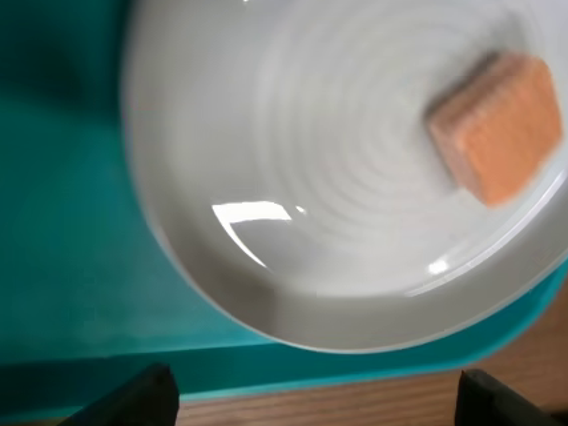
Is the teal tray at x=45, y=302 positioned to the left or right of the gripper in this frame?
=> left
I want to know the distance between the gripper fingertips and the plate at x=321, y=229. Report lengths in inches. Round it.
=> 3 in
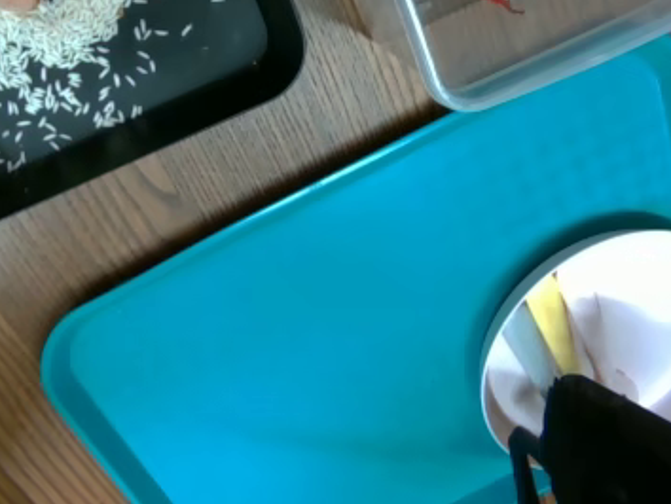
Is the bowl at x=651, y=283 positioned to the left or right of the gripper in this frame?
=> right
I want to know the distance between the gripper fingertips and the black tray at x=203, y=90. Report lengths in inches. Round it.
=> 9 in
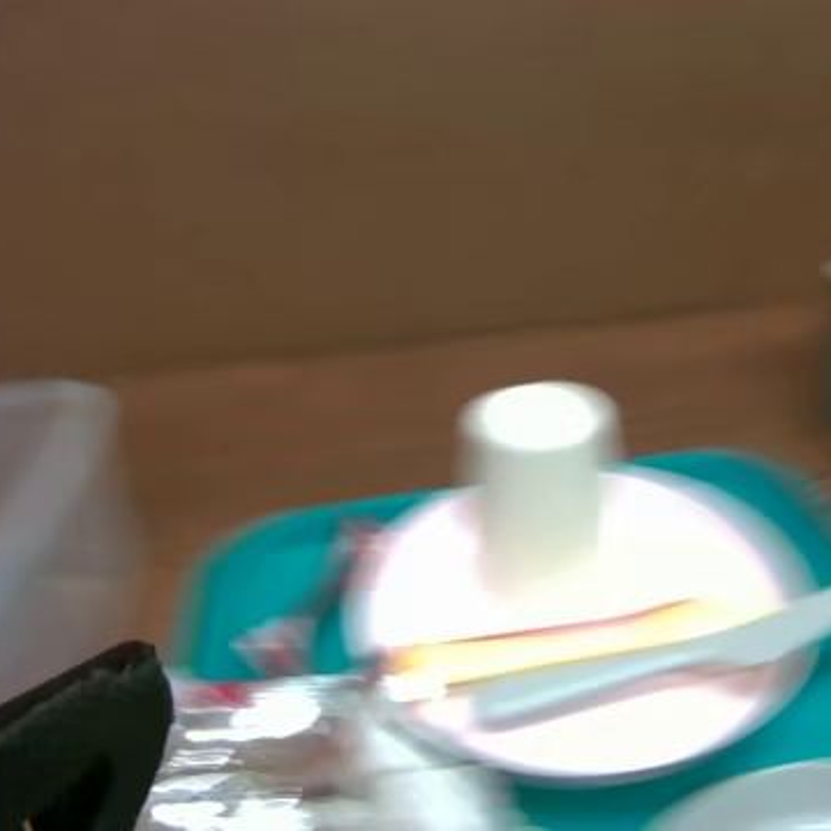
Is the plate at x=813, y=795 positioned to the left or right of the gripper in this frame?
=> right
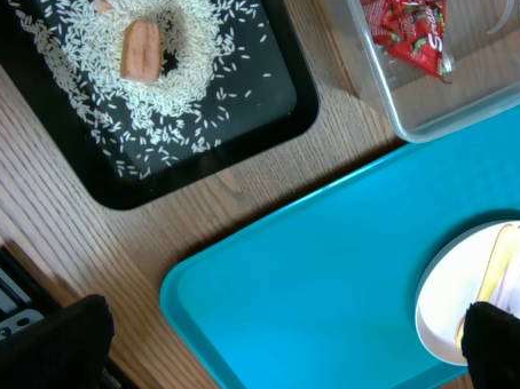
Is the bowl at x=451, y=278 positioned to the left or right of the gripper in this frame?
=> right
